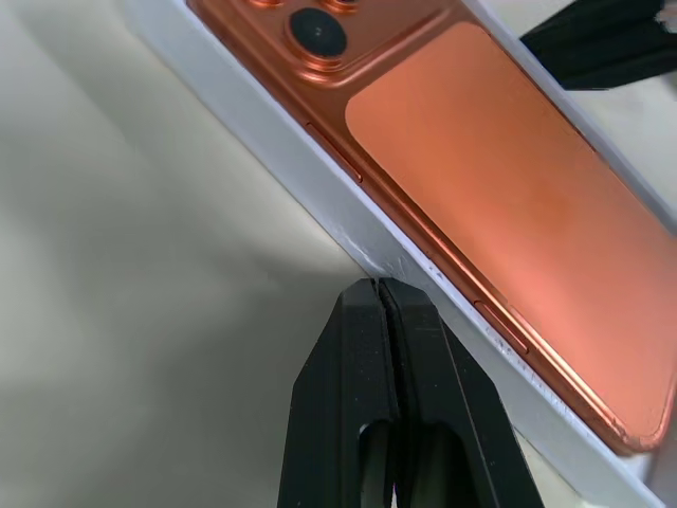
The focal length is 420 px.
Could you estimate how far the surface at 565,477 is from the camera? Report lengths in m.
Depth: 0.100 m.
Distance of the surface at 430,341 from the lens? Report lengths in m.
Maybe 0.067 m.
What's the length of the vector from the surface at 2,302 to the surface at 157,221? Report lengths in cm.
I get 3.2 cm.
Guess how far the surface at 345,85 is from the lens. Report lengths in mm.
Close to 93 mm.
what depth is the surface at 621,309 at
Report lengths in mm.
It's about 101 mm away.
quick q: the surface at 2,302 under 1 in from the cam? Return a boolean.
False
